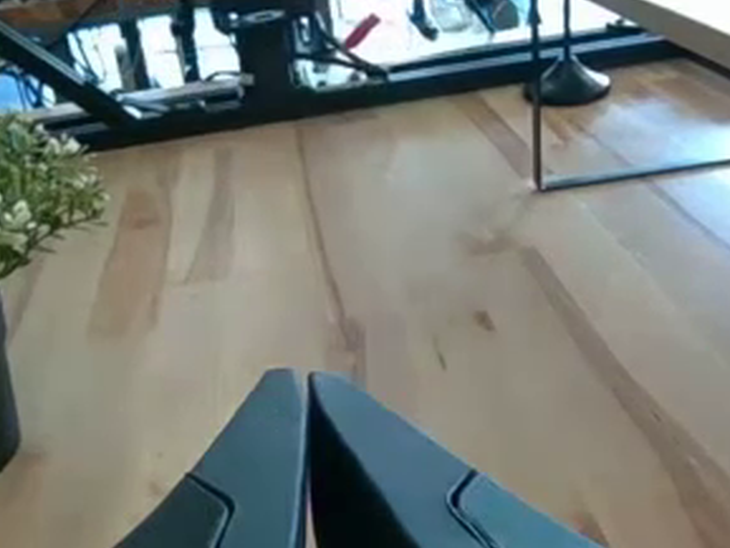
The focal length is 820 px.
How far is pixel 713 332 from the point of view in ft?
1.337

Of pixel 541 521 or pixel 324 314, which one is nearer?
pixel 541 521

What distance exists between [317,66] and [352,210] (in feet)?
0.903

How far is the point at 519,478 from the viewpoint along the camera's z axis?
33.2 cm

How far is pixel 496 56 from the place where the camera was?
802 mm

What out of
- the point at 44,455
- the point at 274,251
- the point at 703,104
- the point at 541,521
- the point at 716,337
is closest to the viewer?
the point at 541,521

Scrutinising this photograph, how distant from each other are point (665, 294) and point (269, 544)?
0.411 metres

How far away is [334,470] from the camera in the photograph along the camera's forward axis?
0.289 feet

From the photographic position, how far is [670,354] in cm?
39.6

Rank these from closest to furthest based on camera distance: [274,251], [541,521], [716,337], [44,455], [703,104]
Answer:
[541,521] → [44,455] → [716,337] → [274,251] → [703,104]

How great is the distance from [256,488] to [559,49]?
0.772 m

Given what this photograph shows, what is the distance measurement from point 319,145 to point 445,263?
236 mm

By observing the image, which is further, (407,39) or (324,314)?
(407,39)

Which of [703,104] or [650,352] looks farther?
[703,104]

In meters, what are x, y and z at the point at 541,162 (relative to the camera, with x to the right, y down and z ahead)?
(0.120, -0.077, 0.594)

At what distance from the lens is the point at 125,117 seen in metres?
0.734

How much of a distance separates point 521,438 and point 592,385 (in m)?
0.048

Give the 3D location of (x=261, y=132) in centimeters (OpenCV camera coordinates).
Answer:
(-9.5, -12.7, 73.7)

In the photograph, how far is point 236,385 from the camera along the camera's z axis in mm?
403

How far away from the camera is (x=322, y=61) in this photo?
30.74 inches

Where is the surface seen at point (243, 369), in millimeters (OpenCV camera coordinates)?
(-62, 49, 414)

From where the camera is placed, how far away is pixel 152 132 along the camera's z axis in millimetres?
744

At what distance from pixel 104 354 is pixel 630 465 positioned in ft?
0.871
